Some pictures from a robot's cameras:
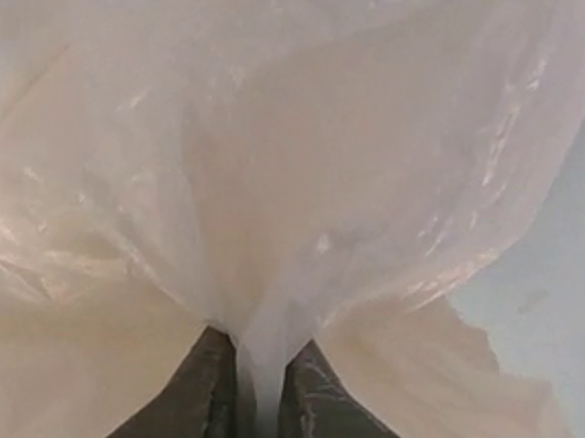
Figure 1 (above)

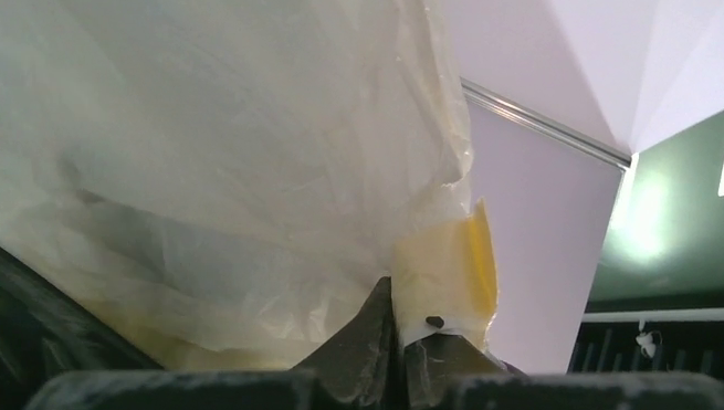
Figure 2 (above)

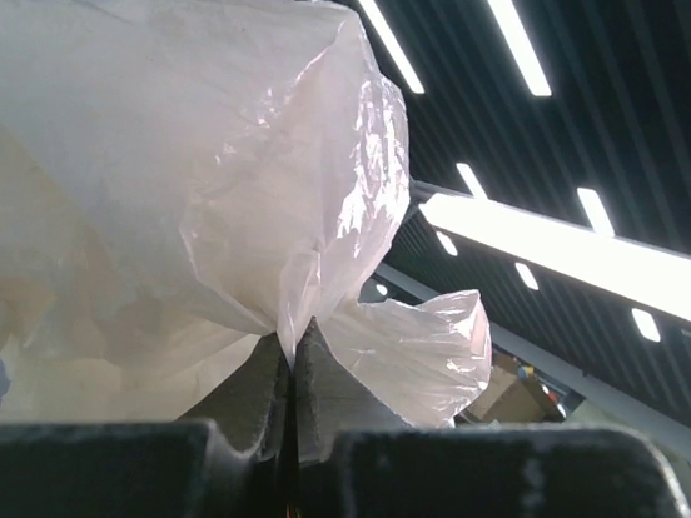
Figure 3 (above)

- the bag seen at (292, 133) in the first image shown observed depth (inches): 5
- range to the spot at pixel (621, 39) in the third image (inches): 78
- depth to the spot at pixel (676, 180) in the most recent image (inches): 90
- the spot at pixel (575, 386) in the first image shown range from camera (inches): 13
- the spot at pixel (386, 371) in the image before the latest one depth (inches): 3
